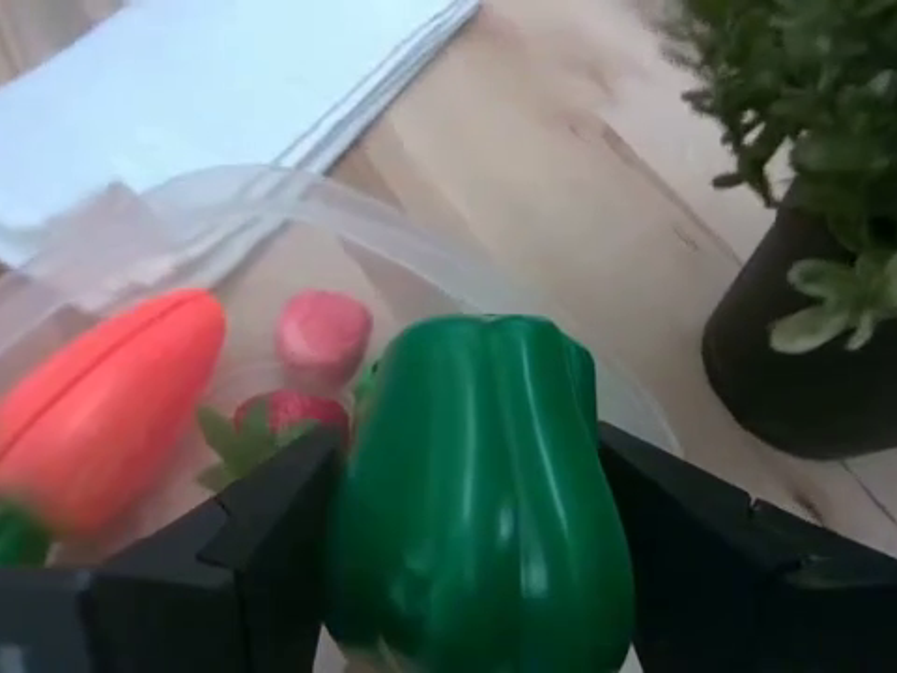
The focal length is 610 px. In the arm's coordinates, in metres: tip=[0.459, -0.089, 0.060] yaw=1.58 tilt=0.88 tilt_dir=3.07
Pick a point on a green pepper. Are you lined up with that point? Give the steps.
Green pepper: at (481, 496)
Going straight down, the gripper lands at: (463, 446)
Offset right in the image ≈ -0.003 m
Offset up in the image ≈ -0.018 m
Image right, in the arm's axes = (cos(yaw), sin(yaw)) = (cos(1.58), sin(1.58)) = (-0.009, 1.000)
Image up, in the arm's axes = (-sin(yaw), cos(yaw)) = (-1.000, -0.009)
Move = offset right × image right + offset up × image up = -0.003 × (-0.009, 1.000) + (-0.018) × (-1.000, -0.009) = (0.018, -0.003) m
Goal = tip + move = (0.459, -0.089) + (0.018, -0.003) = (0.477, -0.092) m
Distance to move = √(0.018² + (-0.003)²) = 0.018 m
Lined up (within 0.02 m)? 0.018 < 0.02, so yes
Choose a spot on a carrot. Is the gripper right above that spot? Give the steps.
Carrot: at (96, 430)
Going straight down, the gripper lands at: (463, 446)
Offset right in the image ≈ -0.078 m
Offset up in the image ≈ 0.013 m
Image right, in the arm's axes = (cos(yaw), sin(yaw)) = (cos(1.58), sin(1.58)) = (-0.009, 1.000)
Image up, in the arm's axes = (-sin(yaw), cos(yaw)) = (-1.000, -0.009)
Move = offset right × image right + offset up × image up = -0.078 × (-0.009, 1.000) + 0.013 × (-1.000, -0.009) = (-0.012, -0.078) m
Goal = tip + move = (0.459, -0.089) + (-0.012, -0.078) = (0.447, -0.167) m
Distance to move = √((-0.012)² + (-0.078)²) = 0.079 m
Lined up (within 0.02 m)? 0.079 ≥ 0.02, so no
